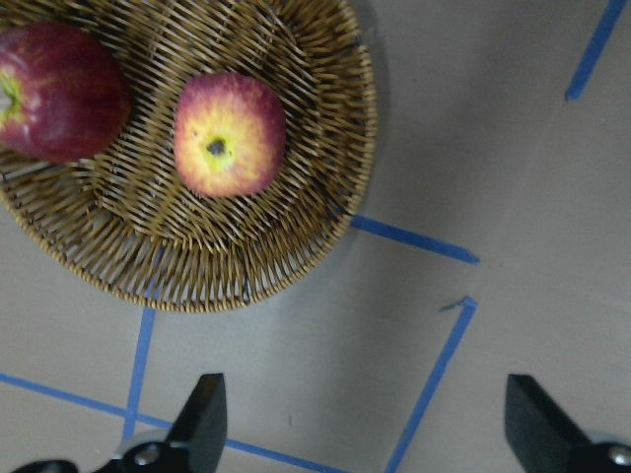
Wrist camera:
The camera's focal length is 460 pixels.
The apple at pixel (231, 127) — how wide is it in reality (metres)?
0.061 m.
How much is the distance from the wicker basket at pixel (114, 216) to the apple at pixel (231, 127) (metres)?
0.146 m.
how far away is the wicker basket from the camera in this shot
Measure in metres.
0.341 m.
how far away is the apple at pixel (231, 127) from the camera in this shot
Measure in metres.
0.249 m.
